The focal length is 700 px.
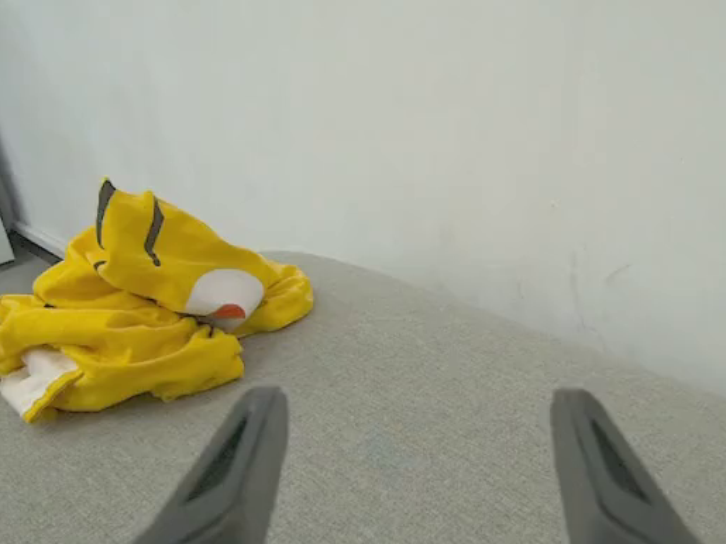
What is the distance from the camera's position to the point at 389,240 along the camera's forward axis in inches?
28.71

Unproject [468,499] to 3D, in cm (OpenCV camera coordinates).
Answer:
(4.5, 9.9, 29.4)

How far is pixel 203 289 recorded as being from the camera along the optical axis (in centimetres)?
40.2

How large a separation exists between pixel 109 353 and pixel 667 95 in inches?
14.87

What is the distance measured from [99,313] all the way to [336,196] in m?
0.427

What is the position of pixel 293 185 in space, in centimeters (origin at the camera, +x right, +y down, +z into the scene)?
(-8.0, -9.8, 82.2)

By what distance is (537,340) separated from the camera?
455 millimetres

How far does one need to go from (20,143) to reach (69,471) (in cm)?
136.1

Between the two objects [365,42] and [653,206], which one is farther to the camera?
[365,42]

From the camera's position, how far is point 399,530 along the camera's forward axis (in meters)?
0.279

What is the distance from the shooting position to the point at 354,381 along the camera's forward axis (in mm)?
396

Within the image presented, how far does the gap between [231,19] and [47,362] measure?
0.522 m

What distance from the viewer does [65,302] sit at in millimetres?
406

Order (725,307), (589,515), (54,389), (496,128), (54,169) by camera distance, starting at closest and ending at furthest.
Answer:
(589,515) < (54,389) < (725,307) < (496,128) < (54,169)

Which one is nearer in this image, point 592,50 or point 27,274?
point 592,50

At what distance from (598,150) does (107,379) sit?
36.5 cm

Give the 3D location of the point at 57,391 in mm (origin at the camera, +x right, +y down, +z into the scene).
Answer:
(-158, 62, 368)

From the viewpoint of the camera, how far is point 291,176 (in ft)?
2.697

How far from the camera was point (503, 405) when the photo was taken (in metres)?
0.366

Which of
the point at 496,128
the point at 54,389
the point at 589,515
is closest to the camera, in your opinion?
the point at 589,515

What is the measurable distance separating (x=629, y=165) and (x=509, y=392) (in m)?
0.214

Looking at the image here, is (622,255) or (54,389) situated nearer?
(54,389)

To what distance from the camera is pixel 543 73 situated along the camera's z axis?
0.522 metres
